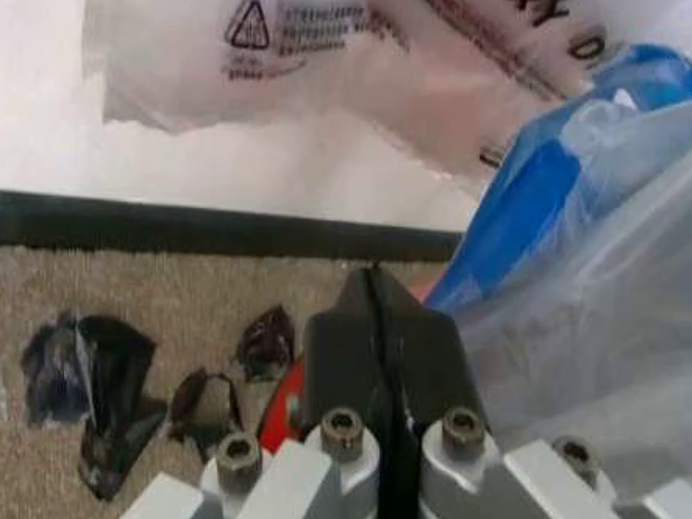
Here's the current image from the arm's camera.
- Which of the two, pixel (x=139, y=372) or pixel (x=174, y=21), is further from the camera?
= pixel (x=139, y=372)
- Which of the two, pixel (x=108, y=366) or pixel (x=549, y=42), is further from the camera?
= pixel (x=108, y=366)
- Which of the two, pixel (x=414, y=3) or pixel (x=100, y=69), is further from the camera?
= pixel (x=414, y=3)
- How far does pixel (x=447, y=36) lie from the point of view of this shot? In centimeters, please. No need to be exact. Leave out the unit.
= 27
